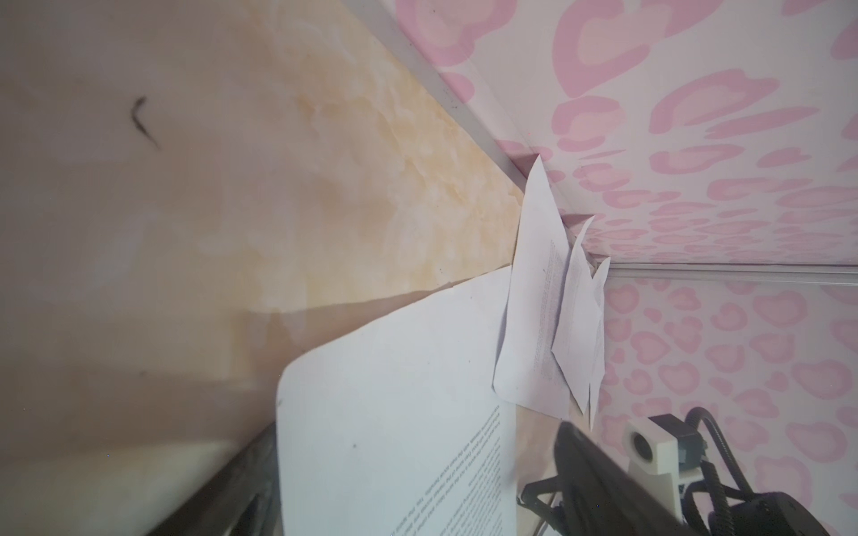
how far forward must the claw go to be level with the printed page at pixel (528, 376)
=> 15.9 cm
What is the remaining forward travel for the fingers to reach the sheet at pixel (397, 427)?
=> 3.7 cm
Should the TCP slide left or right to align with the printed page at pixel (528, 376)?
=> Right
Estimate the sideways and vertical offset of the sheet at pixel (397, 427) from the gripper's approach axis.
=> 0.9 cm to the left, then 4.2 cm down
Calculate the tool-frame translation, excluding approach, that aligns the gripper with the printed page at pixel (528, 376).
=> 11.1 cm to the right, then 13.7 cm down
